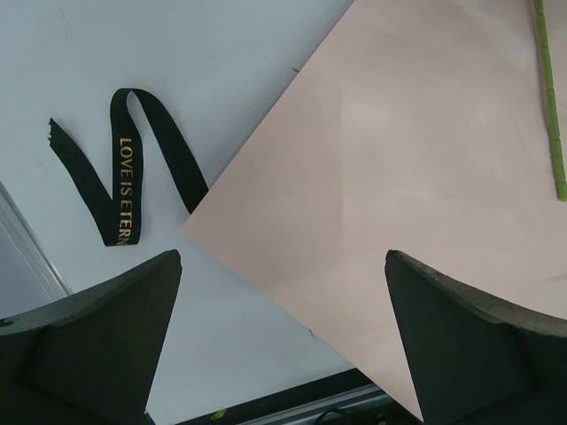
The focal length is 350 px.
Report the depth value at the point at <532, 269>. No need to be exact. Tell me briefly.
Approximately 0.29 m.
distance from camera to the point at <461, 325>? No need to be exact. Tell me briefly.
Roughly 0.08 m from the viewpoint.
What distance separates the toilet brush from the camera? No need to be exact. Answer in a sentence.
I'd need a view that shows the toilet brush, and this one doesn't.
At which pixel can you see the black gold-lettered ribbon, and how far away, in meters?
<124, 189>, 0.30 m
